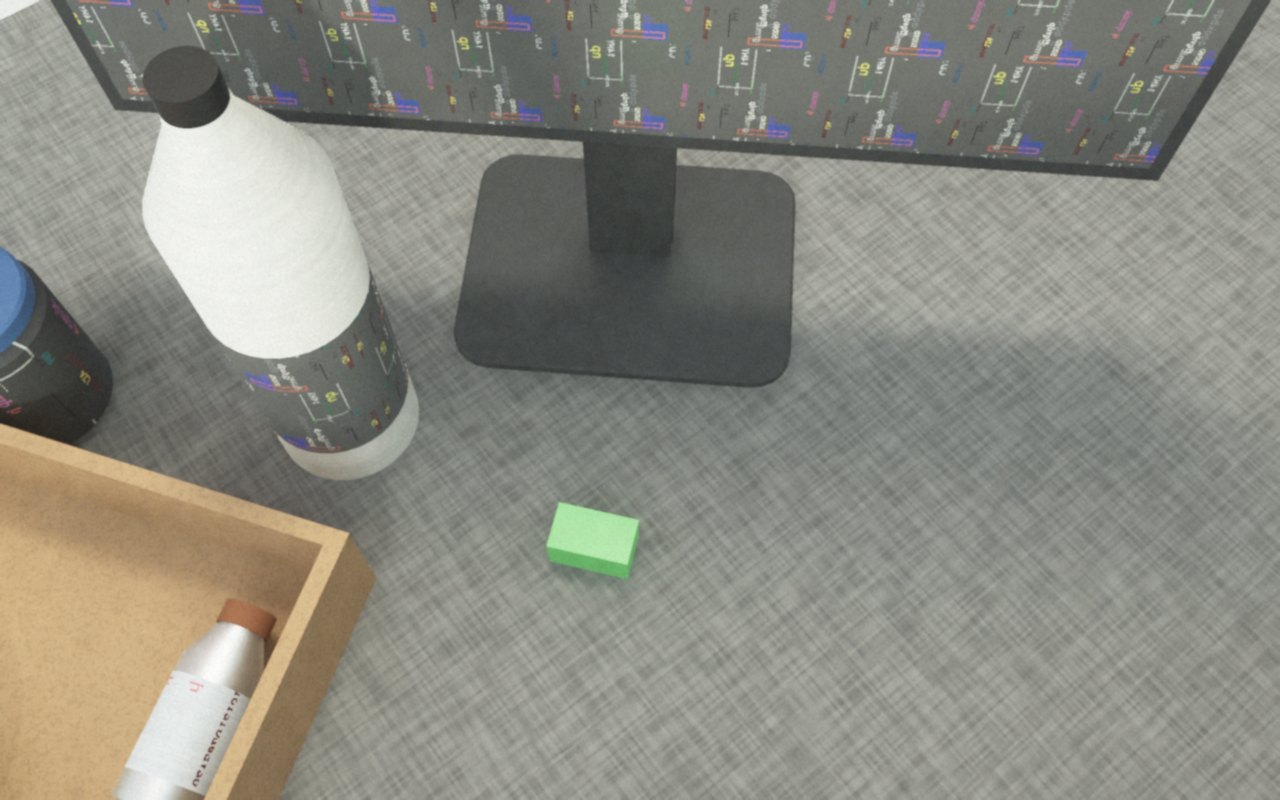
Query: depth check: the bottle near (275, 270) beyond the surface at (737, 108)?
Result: no
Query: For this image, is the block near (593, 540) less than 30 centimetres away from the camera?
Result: no
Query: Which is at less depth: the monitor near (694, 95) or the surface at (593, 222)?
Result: monitor near (694, 95)
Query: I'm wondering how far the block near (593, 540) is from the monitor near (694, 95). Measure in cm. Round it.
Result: 26
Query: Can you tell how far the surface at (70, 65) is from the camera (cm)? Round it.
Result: 89
